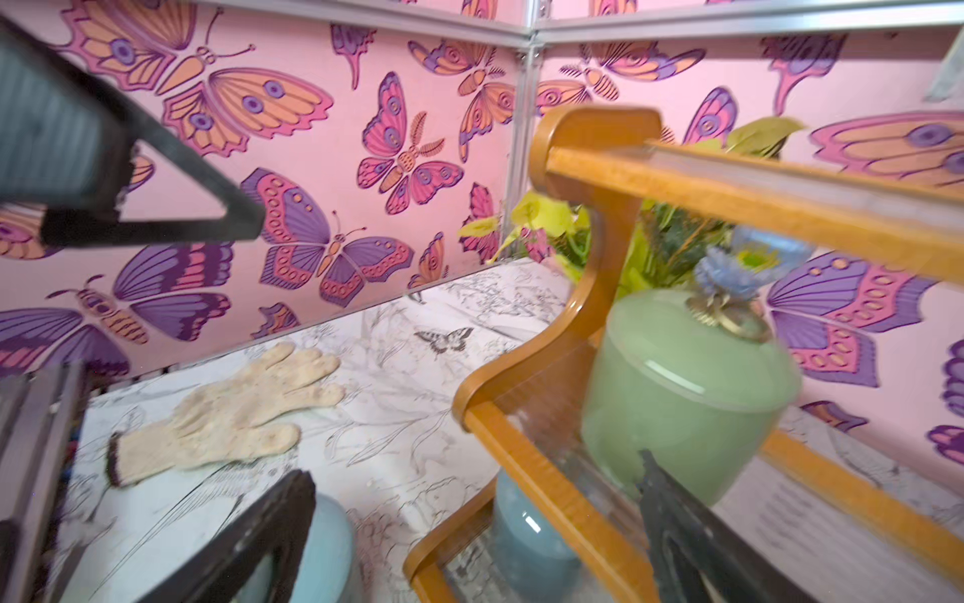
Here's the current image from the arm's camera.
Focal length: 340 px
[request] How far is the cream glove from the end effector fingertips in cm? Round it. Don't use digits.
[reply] thirty-nine centimetres
